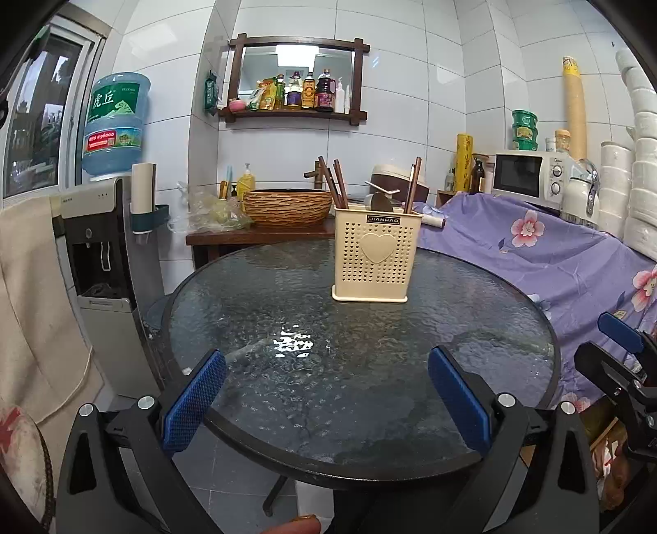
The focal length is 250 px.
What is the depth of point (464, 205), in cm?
110.7
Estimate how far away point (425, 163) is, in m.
1.321
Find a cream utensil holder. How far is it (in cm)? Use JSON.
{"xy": [376, 255], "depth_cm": 39.8}
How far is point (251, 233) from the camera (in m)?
0.884
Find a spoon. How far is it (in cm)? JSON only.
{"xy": [381, 201], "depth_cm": 40.1}
